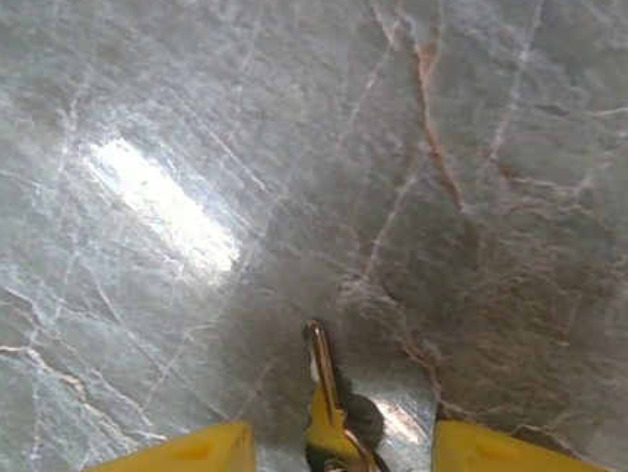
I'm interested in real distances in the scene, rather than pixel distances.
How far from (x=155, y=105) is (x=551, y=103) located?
0.055m

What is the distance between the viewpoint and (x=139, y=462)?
3.03 inches

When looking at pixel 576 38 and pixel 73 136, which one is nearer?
pixel 576 38

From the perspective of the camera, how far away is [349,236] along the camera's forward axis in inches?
3.31

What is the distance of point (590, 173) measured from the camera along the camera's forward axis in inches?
2.89

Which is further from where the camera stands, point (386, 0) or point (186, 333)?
point (186, 333)

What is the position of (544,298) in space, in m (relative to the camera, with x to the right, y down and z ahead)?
(0.033, 0.009, 0.080)

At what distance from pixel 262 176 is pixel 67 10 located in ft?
0.120

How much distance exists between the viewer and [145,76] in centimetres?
8.4

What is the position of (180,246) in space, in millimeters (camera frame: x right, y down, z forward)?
(-21, 2, 91)

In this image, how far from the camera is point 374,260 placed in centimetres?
8.4

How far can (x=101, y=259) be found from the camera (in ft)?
0.313

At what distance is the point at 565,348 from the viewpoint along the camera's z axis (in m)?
0.082

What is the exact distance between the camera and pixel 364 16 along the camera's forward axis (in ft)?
0.243

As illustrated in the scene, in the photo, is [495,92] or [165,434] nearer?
[495,92]

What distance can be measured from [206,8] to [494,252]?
5.2 cm

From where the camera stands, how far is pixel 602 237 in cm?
7.6

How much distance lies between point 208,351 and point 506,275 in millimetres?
50

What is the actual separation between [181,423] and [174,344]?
0.016 m

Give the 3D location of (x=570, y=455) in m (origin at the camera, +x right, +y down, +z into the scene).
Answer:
(0.040, 0.034, 0.087)

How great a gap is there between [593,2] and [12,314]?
10.4cm
